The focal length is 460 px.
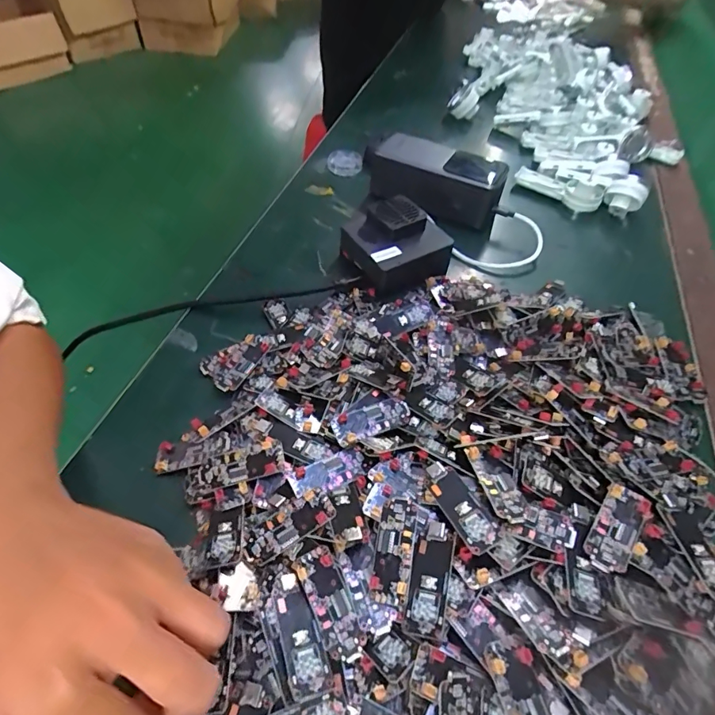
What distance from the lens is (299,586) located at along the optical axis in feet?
0.755

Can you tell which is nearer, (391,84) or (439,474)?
(439,474)

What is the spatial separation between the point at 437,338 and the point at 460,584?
173mm

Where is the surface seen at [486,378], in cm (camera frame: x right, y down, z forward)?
(8.7, 1.4, 31.1)

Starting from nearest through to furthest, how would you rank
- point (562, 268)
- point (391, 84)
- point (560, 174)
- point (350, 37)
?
point (562, 268)
point (560, 174)
point (391, 84)
point (350, 37)

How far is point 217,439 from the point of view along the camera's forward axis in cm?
28.3

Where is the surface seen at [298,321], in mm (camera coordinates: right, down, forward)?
(-47, -29, 363)

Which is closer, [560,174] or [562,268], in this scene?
[562,268]

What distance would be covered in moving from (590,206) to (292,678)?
1.662 ft

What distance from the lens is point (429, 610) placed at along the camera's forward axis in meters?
0.214

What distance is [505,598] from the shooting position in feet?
0.716

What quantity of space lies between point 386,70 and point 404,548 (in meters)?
0.707

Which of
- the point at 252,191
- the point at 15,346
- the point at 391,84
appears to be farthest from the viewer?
the point at 252,191

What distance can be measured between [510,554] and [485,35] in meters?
0.865

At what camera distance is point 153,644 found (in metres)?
0.175

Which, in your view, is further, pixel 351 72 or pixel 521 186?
pixel 351 72

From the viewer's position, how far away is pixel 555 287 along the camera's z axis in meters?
0.406

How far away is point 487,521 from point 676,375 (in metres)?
0.205

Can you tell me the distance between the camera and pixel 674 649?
0.687ft

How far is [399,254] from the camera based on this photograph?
1.258 feet

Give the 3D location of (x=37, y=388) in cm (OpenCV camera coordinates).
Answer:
(-20.4, 2.0, 29.2)

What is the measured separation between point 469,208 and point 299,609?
384mm

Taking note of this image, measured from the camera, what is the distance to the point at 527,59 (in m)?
0.723
